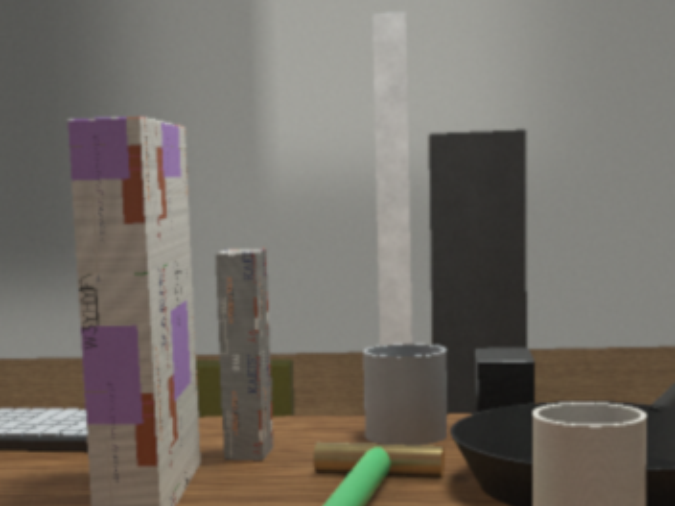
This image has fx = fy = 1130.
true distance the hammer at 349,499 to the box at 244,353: 24 cm
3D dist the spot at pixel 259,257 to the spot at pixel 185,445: 19 cm
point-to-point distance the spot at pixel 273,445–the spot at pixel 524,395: 24 cm
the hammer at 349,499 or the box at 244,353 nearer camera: the hammer
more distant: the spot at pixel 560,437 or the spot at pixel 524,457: the spot at pixel 524,457
